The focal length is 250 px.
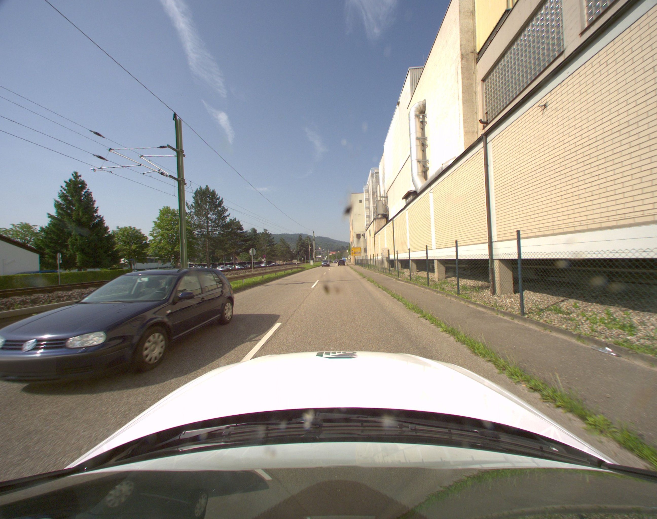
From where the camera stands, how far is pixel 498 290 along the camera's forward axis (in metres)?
7.44

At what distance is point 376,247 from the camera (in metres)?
35.9

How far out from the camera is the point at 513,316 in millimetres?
5434

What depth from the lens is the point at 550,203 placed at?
210 inches

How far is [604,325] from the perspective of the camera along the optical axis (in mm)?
4214

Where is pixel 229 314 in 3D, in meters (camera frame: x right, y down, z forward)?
(-2.70, 1.46, 6.40)

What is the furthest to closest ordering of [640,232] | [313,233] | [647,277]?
1. [313,233]
2. [647,277]
3. [640,232]

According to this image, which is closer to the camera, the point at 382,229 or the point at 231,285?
the point at 231,285

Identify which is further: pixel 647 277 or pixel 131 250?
pixel 131 250

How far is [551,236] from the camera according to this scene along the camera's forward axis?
5348 millimetres

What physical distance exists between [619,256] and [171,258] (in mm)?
50250

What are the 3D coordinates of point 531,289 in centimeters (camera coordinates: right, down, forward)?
(607, 94, 754)

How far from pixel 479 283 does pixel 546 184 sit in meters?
5.11

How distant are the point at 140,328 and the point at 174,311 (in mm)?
511

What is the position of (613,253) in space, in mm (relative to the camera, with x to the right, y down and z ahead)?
(4713, -74, 4132)

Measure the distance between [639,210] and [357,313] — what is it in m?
5.65

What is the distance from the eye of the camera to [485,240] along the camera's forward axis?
7.90 meters

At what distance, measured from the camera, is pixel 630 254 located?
12.7 ft

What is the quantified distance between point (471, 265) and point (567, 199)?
7461 mm

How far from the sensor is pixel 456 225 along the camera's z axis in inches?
389

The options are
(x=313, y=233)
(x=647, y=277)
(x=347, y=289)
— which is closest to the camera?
(x=647, y=277)

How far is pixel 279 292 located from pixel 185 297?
25.1 ft

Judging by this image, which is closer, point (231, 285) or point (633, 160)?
point (633, 160)
